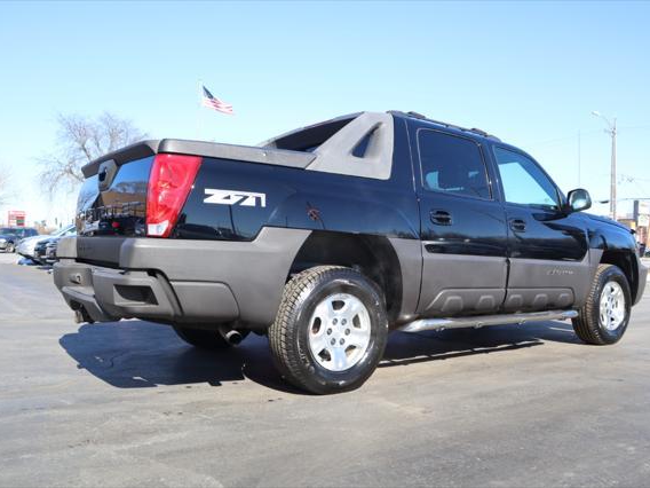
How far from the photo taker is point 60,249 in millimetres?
4512

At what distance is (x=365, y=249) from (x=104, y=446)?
221cm

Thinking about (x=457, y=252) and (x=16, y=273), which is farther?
(x=16, y=273)

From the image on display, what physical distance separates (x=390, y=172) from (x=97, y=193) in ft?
7.09

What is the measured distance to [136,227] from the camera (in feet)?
11.5

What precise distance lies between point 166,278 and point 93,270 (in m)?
0.66

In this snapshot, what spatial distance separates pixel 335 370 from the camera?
3.91m

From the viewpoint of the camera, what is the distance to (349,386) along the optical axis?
3.97 m

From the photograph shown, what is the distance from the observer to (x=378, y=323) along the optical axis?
408 cm

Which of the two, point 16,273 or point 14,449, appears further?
point 16,273

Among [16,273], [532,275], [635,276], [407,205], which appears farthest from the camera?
[16,273]

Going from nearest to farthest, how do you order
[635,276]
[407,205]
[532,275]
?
[407,205], [532,275], [635,276]

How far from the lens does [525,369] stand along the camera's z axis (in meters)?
4.96

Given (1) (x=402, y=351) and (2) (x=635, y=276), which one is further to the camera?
(2) (x=635, y=276)

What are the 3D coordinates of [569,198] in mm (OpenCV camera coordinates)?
(2464, -456, 5852)

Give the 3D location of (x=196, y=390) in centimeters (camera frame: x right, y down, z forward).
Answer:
(-89, 101, 403)

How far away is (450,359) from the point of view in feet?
17.4

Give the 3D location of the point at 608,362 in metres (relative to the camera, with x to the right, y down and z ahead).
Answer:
(2.61, 1.09, 5.35)

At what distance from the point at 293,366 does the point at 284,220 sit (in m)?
0.93

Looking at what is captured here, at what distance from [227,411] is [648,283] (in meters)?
17.9

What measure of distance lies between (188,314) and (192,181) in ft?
2.55

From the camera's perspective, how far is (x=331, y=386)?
12.7 ft

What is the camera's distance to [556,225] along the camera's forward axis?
5.67 meters
